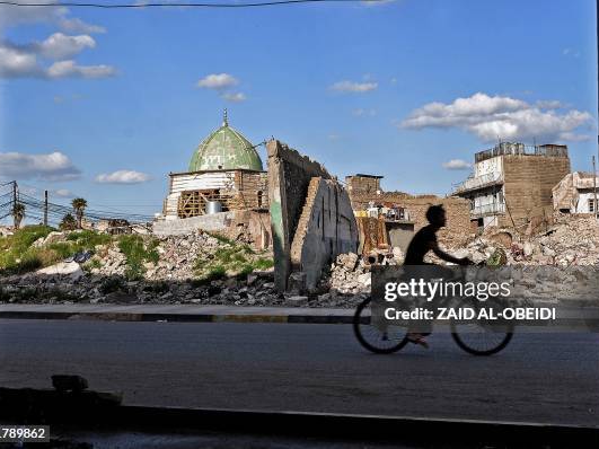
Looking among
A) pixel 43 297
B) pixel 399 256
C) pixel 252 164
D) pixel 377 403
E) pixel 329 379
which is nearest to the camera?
pixel 377 403

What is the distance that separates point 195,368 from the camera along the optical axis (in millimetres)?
8867

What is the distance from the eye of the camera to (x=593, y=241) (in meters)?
38.9

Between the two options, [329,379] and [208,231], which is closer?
[329,379]

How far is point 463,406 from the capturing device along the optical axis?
630 centimetres

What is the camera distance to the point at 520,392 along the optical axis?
7.00m

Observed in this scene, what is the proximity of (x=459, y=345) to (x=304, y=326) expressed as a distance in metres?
6.27

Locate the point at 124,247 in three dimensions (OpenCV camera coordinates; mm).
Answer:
(-7102, 939, 31746)

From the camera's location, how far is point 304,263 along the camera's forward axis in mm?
23063

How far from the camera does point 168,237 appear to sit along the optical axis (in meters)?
33.6

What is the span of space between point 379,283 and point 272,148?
1301 centimetres

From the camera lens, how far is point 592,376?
7.90m

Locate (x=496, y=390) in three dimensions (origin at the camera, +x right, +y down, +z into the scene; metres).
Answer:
(1.80, 1.52, 7.08)

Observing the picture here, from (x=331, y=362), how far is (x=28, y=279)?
22.5m

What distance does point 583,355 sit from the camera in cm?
978

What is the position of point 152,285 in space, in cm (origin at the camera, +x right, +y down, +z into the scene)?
(-489, 205, 2608)

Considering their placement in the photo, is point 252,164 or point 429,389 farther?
point 252,164

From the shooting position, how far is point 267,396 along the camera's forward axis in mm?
6836

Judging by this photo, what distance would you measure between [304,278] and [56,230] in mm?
18782

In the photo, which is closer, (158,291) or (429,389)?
(429,389)

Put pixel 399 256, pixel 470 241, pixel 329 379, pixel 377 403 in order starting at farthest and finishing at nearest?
pixel 470 241
pixel 399 256
pixel 329 379
pixel 377 403

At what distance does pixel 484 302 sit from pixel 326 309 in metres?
9.80

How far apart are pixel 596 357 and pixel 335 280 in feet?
51.4
